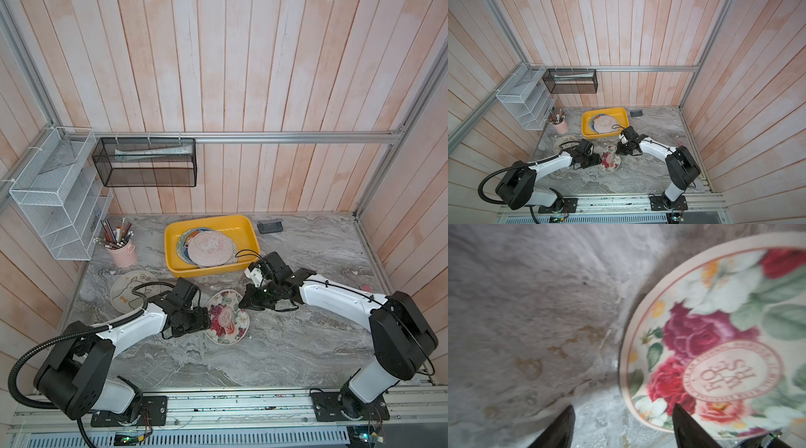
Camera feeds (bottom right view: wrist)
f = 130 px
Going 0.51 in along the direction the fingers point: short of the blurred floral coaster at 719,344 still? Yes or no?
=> yes
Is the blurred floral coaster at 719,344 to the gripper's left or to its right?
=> From what I can see, right.
